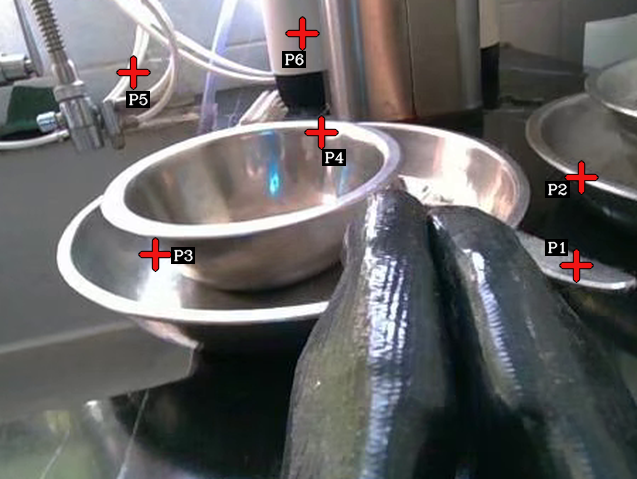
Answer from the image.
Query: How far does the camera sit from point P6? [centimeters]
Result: 46.9
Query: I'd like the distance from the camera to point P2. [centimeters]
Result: 20.9
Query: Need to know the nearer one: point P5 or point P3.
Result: point P3
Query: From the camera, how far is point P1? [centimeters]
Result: 14.3
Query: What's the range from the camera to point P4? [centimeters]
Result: 27.2
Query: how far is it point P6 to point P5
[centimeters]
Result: 19.9
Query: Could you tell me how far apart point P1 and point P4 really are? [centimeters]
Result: 15.6
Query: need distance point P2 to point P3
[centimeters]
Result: 17.5
